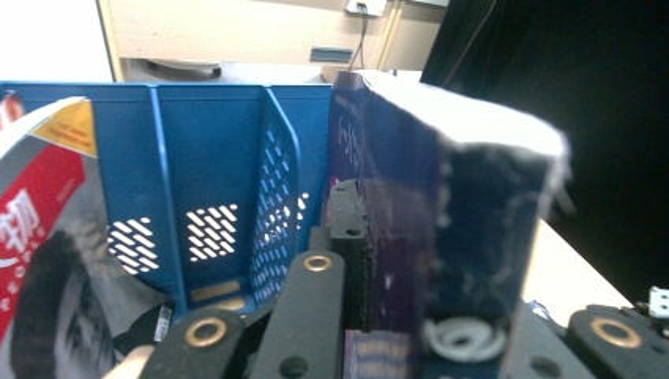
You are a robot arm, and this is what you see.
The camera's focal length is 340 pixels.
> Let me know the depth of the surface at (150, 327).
roughly 34.8 cm
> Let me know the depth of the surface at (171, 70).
roughly 182.0 cm
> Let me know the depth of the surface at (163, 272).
roughly 37.4 cm
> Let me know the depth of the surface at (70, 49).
roughly 117.4 cm
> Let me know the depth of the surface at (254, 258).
roughly 39.0 cm
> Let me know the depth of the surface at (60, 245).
roughly 22.6 cm
